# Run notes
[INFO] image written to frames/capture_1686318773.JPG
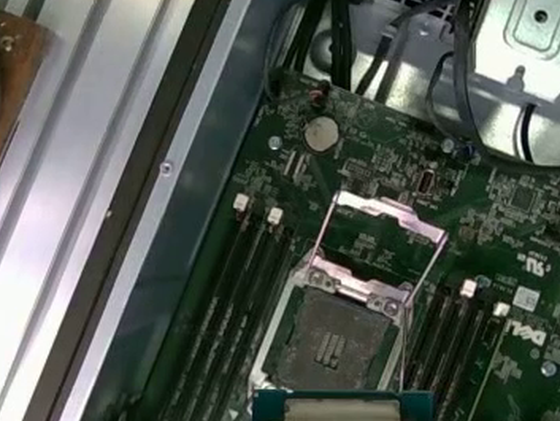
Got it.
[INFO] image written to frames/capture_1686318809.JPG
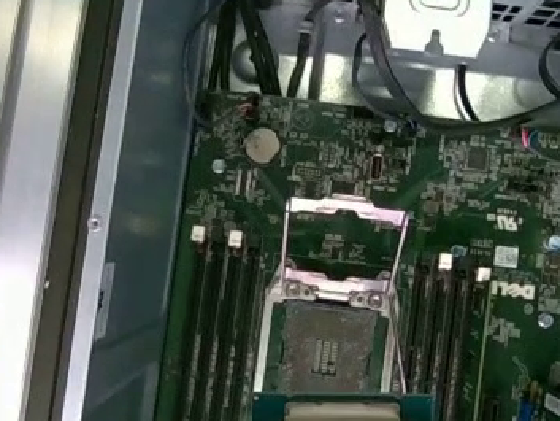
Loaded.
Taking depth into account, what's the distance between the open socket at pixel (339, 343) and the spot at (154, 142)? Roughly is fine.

151mm

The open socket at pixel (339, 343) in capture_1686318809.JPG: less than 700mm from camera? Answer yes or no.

Yes

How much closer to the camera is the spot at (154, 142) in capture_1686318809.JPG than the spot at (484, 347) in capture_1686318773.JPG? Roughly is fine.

61mm

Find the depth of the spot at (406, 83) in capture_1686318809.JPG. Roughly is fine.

375mm

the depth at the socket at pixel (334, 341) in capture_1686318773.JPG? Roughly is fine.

359mm

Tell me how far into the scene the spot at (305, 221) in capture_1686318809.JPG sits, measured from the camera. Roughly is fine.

359mm

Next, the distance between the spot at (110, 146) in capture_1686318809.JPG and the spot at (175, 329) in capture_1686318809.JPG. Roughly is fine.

168mm

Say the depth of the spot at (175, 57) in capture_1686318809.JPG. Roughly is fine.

313mm

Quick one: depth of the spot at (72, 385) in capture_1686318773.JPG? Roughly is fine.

218mm

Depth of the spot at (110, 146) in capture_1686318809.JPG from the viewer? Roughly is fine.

214mm

